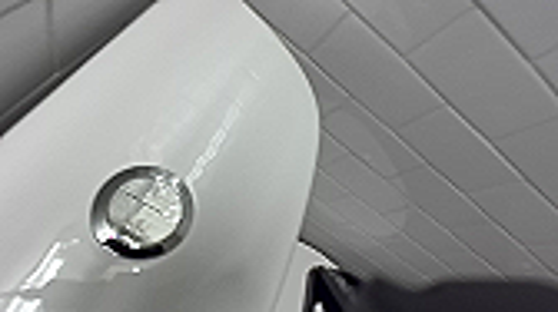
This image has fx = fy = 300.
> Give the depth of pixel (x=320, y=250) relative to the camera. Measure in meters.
approximately 0.734 meters
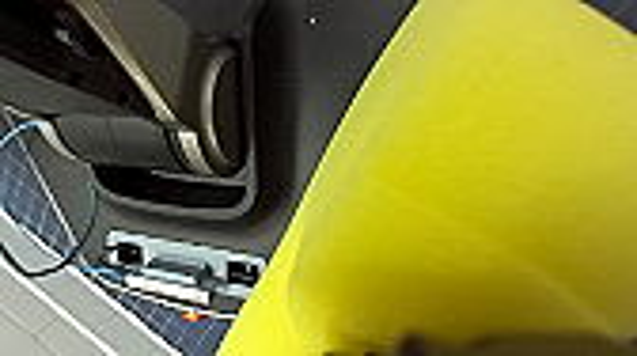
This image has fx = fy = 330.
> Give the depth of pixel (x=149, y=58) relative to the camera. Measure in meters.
approximately 0.220 meters
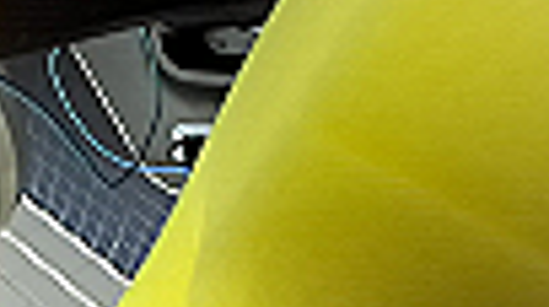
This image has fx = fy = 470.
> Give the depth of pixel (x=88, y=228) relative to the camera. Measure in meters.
approximately 1.041 meters
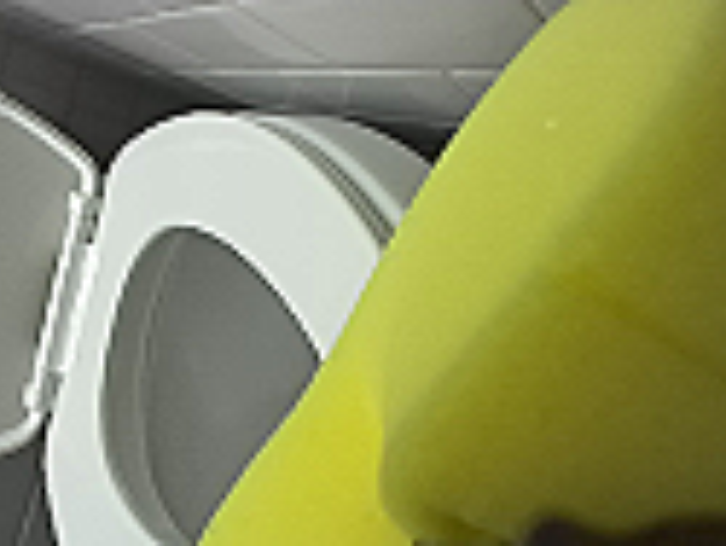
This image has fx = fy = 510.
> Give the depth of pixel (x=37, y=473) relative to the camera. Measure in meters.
approximately 0.810 meters
